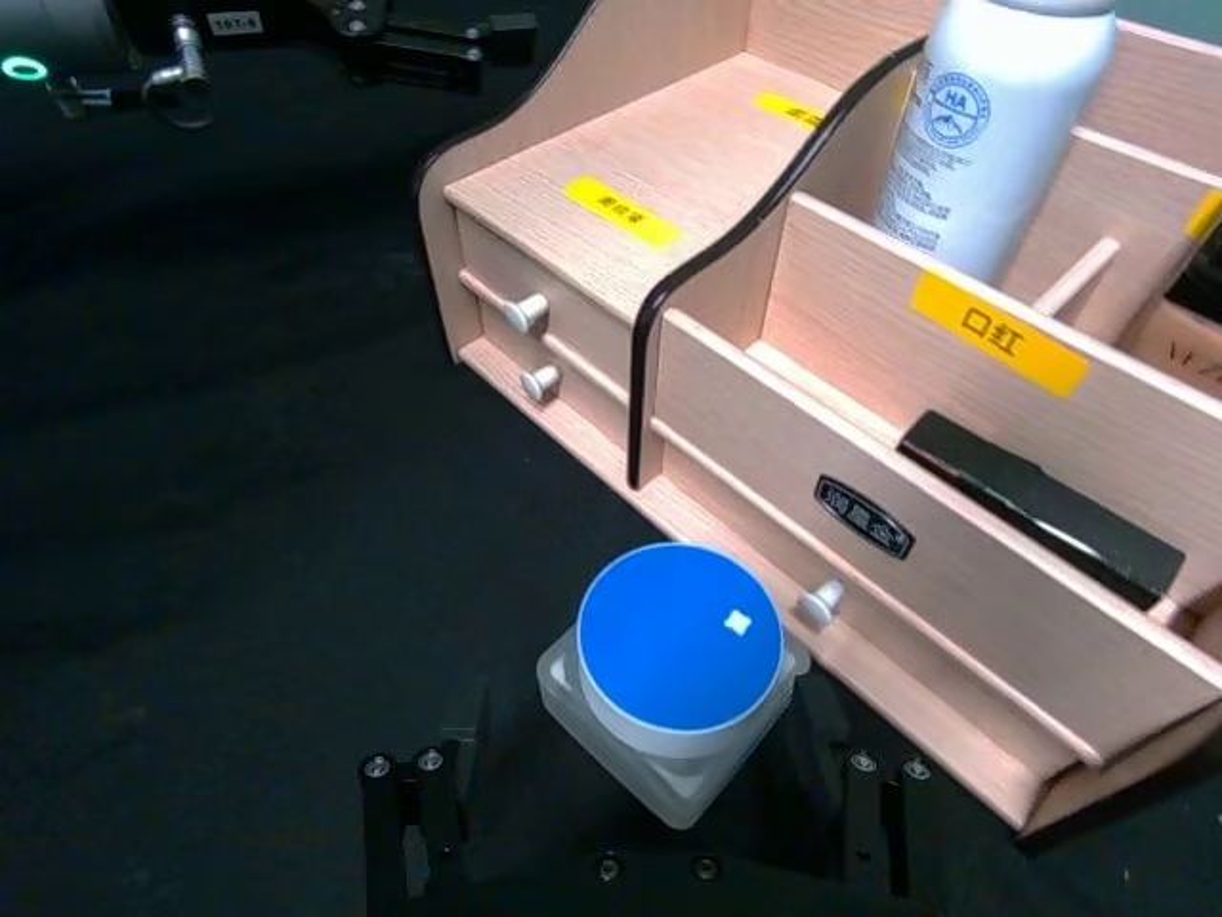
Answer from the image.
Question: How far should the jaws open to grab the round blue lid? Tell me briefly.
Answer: 5.3 centimeters, roughly.

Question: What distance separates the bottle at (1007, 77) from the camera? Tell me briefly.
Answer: Depth: 18.2 centimeters.

